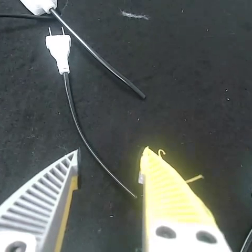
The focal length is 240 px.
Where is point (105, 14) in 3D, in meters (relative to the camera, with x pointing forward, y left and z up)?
(0.256, 0.022, 0.120)

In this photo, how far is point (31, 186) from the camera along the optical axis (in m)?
0.09

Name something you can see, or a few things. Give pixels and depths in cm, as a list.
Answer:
- thin black lead (82, 137): 19.3 cm

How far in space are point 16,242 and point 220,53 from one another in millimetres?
262

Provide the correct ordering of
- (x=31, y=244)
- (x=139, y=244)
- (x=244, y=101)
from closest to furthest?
(x=31, y=244) → (x=139, y=244) → (x=244, y=101)

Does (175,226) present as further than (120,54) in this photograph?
No

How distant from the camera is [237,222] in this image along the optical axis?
196 millimetres

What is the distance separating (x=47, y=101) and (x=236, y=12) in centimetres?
24.8

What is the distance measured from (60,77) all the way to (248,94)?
0.607ft

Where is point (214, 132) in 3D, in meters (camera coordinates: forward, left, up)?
(0.224, -0.079, -0.006)

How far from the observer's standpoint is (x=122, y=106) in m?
0.22

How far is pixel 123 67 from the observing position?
23.3 centimetres

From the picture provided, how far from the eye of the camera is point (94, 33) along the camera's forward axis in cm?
24.2

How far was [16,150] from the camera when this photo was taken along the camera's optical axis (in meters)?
0.18

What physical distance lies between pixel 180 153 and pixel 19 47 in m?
0.18

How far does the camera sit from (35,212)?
3.22 inches

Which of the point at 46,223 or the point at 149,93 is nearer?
the point at 46,223

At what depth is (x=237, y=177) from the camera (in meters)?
0.21
